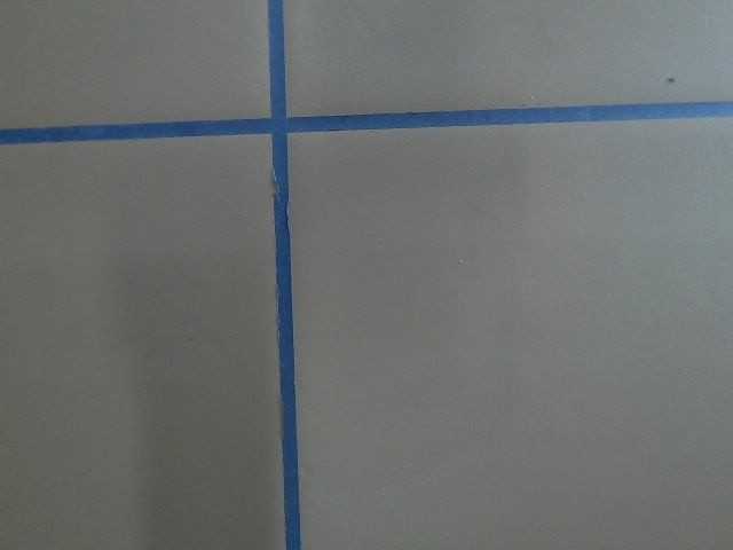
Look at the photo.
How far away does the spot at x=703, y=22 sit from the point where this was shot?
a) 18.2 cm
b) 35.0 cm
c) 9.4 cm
b
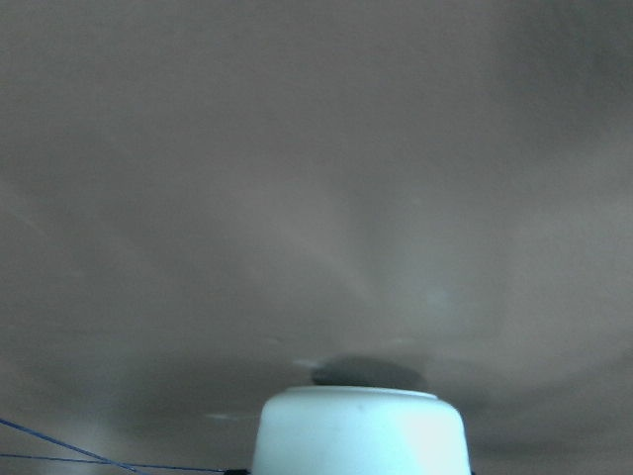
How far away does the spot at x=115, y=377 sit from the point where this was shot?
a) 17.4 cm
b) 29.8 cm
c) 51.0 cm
a
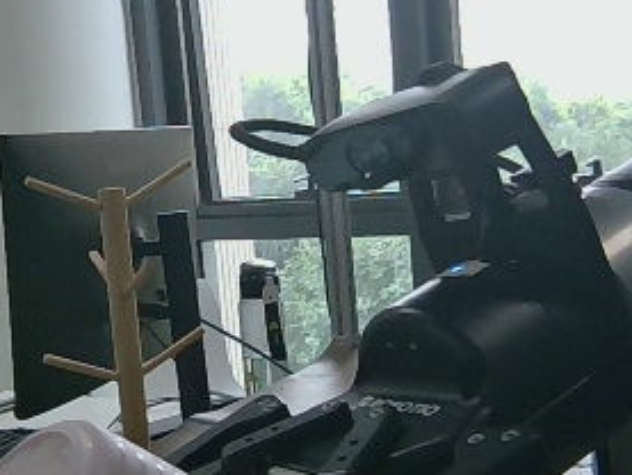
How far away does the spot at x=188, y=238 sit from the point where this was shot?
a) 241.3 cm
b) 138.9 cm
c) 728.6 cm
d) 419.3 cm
b
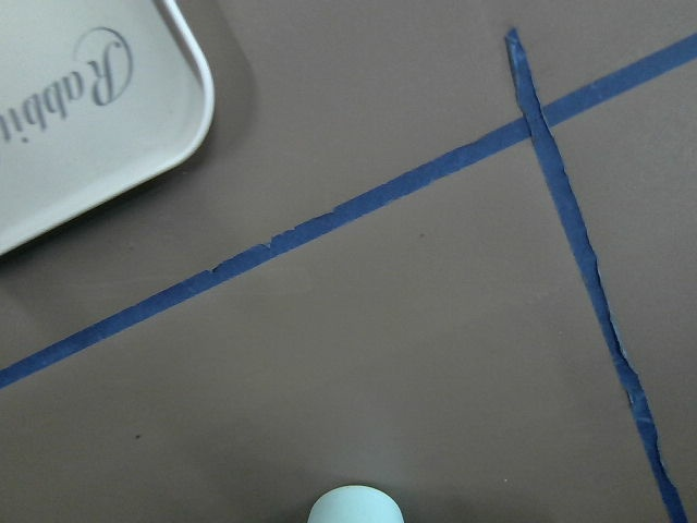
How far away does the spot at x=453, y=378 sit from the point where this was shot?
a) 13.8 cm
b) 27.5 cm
b
